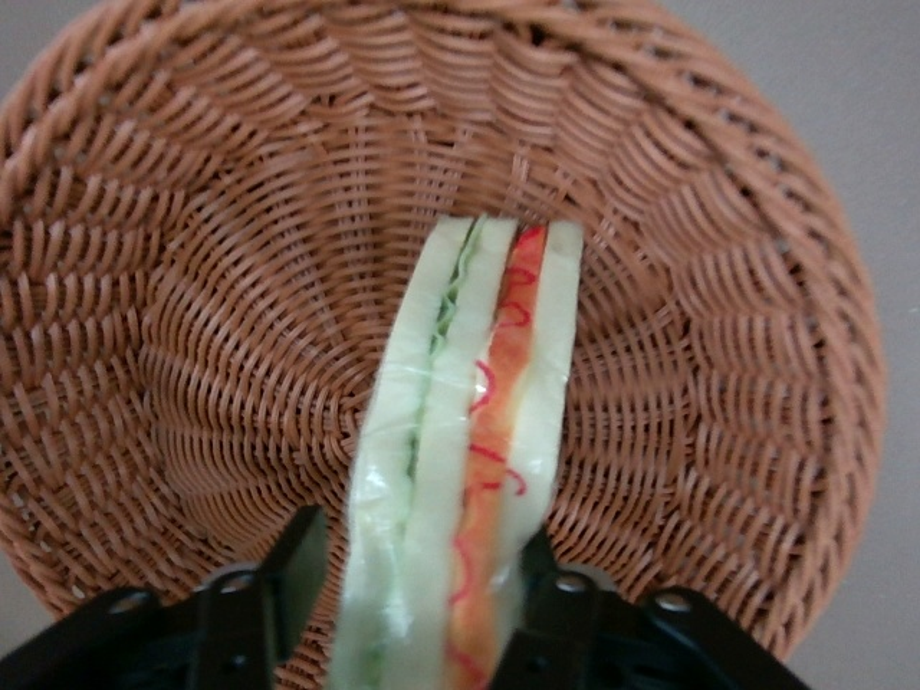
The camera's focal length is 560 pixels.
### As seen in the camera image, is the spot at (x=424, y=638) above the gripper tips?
no

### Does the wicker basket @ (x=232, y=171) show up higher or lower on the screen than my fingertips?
higher

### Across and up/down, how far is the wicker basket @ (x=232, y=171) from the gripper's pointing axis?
left by 6.9cm and up by 10.9cm

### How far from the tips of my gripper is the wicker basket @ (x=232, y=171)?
around 13.9cm

